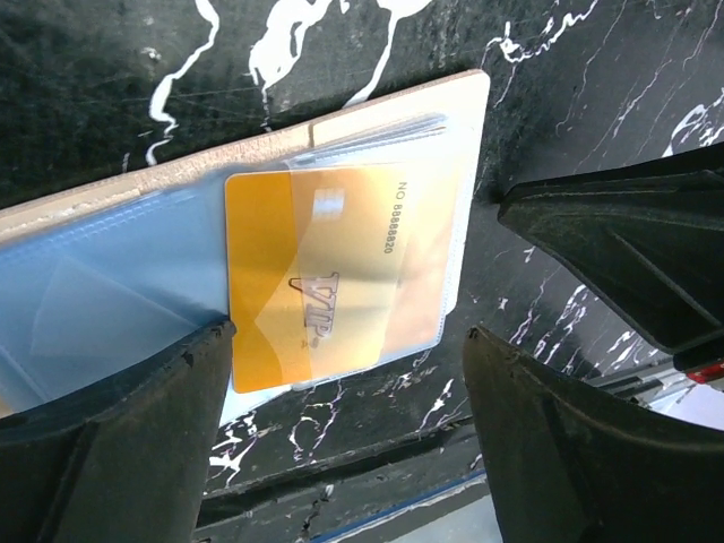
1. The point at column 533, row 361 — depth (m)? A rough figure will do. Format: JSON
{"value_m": 0.11}
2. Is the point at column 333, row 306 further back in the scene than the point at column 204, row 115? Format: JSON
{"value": true}
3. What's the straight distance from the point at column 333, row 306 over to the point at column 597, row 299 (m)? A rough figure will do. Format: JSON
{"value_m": 0.23}
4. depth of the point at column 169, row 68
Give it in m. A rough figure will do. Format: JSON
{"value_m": 0.10}
